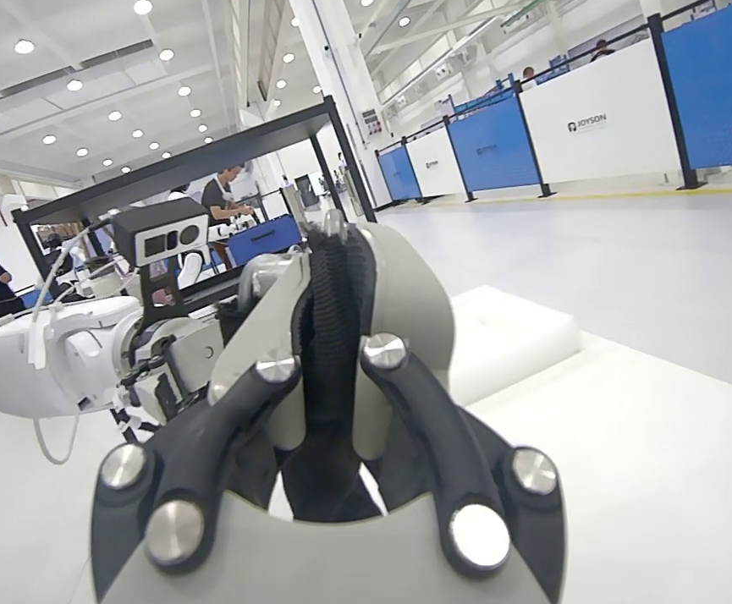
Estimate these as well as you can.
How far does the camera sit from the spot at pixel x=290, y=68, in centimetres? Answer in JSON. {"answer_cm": 596.5}
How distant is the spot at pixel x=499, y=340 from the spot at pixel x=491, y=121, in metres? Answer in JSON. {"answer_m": 4.068}
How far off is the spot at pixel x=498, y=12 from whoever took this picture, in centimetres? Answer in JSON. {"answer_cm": 543.1}
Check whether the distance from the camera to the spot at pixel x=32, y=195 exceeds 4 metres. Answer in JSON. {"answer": true}
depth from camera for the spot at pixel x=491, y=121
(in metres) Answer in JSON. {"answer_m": 3.966}
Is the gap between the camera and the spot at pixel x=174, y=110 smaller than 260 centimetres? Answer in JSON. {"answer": false}
